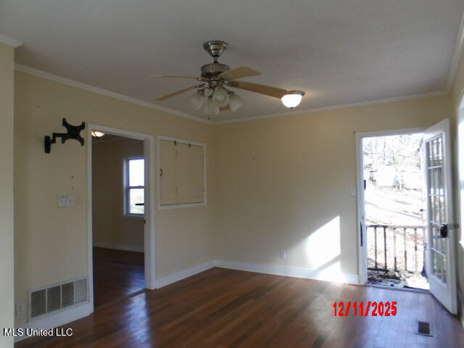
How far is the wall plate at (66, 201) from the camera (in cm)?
336.0
